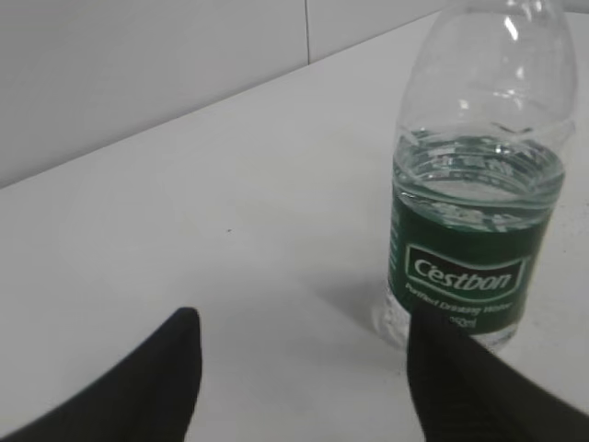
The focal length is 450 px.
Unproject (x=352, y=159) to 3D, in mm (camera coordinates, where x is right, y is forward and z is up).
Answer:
(45, 355, 36)

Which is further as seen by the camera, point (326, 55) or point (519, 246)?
point (326, 55)

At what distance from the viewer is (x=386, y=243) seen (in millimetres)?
269

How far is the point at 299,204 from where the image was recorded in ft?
1.012

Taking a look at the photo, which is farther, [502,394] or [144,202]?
[144,202]

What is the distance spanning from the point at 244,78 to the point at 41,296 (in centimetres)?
32.8

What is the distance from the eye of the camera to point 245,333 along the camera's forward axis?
0.220 m

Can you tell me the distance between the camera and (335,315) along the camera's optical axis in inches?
8.89

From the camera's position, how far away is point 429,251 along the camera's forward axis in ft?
0.555

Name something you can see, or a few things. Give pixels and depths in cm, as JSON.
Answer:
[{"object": "bottle", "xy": [475, 203], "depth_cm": 15.6}]

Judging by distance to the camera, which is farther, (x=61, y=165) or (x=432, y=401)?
(x=61, y=165)

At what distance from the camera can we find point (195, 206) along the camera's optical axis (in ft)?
1.028

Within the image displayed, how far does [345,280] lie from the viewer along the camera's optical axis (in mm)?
246

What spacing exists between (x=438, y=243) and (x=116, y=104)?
1.121 ft

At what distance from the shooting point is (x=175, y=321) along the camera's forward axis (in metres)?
0.107

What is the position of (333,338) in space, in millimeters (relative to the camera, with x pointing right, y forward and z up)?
(18, 214, -63)

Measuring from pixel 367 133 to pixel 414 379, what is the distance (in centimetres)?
29.9

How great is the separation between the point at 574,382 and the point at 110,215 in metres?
0.278
